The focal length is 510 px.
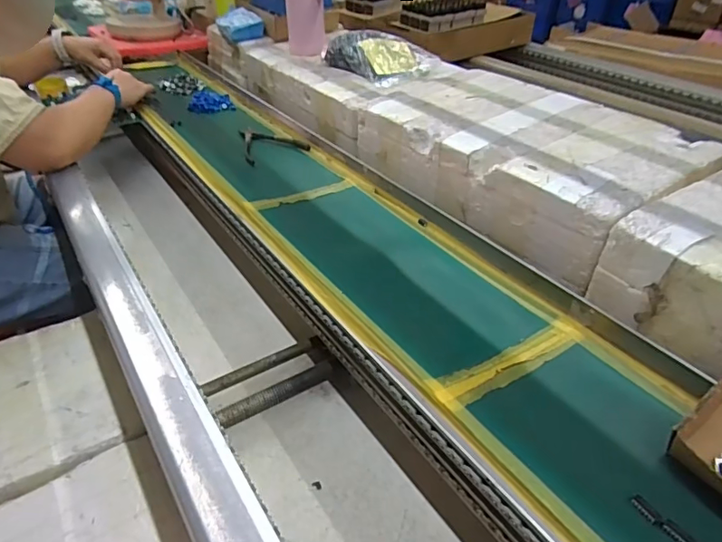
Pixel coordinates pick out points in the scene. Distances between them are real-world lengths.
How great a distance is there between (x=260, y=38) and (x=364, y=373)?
1037mm

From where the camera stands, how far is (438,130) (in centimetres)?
77.3

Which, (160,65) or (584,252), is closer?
(584,252)

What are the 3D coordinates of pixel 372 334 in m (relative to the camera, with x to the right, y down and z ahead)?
(0.011, 0.062, 0.495)

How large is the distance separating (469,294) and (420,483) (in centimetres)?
20.1

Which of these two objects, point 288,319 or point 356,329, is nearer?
point 356,329

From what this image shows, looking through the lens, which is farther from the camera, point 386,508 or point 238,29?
point 238,29

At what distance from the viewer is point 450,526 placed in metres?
0.468

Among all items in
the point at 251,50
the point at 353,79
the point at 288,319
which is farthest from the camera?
the point at 251,50

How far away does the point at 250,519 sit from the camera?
0.342 metres

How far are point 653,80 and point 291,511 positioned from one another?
1300 mm

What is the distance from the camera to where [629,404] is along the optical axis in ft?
1.471

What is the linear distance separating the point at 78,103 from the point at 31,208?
408 millimetres

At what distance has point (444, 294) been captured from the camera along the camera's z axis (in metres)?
0.561

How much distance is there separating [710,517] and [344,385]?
0.340 m

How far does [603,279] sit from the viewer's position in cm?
60.1

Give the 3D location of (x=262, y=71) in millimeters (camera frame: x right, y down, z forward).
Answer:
(-227, -458, 1159)

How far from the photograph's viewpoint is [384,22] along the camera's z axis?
4.722 ft

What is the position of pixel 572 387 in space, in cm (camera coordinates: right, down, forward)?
(18.4, 10.2, 46.1)

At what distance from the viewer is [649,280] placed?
1.800ft

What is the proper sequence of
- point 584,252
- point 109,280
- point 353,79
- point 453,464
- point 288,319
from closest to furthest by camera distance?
point 453,464 < point 109,280 < point 584,252 < point 288,319 < point 353,79

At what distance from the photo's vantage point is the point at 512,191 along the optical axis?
673mm

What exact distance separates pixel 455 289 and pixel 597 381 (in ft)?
0.542
